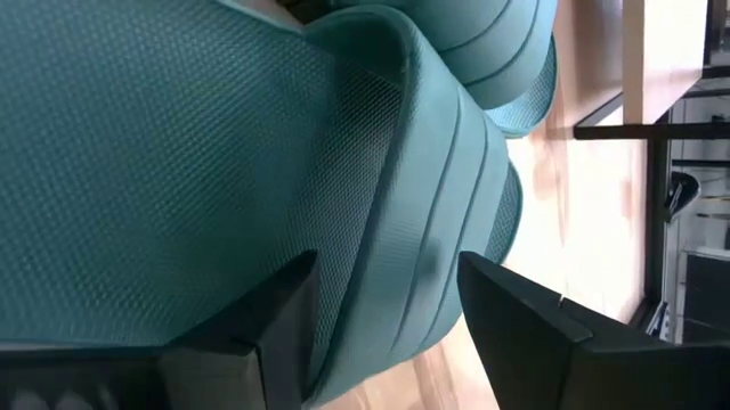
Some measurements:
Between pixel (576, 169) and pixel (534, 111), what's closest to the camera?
pixel (534, 111)
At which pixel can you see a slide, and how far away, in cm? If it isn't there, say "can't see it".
(428, 262), 10.8 cm
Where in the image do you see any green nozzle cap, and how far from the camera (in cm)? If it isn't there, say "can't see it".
can't see it
